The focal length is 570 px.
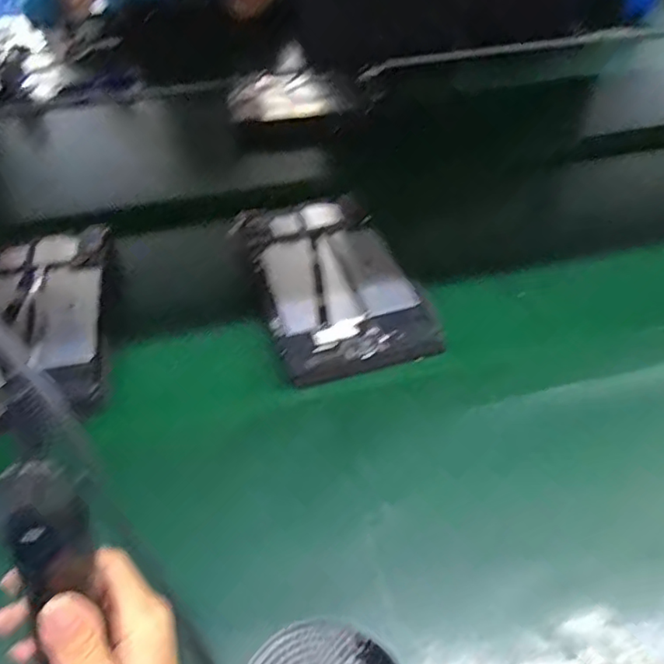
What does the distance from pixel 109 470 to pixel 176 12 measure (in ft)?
2.846

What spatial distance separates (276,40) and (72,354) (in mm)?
739

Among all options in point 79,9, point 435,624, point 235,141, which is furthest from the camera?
point 79,9

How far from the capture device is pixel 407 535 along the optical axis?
455 millimetres

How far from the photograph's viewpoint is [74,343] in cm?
52.0

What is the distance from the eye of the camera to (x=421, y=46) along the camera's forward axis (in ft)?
3.362

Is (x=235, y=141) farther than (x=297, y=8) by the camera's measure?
No

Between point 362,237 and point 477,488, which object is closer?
point 477,488

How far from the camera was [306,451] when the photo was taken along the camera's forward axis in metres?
0.481

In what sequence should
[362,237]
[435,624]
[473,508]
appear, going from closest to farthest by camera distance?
1. [435,624]
2. [473,508]
3. [362,237]

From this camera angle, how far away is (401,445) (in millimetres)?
491

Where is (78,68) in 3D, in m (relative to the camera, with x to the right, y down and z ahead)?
(-0.436, -0.451, 0.974)

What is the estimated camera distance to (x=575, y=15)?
3.143ft

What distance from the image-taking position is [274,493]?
457mm

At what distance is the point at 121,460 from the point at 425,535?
0.249 metres

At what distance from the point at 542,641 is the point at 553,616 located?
2.2cm

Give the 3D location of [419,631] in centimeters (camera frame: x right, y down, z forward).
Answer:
(6.5, 22.3, 41.9)

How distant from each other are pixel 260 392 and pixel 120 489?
0.139m

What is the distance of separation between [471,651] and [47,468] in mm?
335

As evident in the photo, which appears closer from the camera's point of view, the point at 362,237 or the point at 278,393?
the point at 278,393

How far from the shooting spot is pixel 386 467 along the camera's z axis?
0.481 metres

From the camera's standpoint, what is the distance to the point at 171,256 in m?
0.618

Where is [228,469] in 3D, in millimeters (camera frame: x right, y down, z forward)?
(-84, 112, 459)
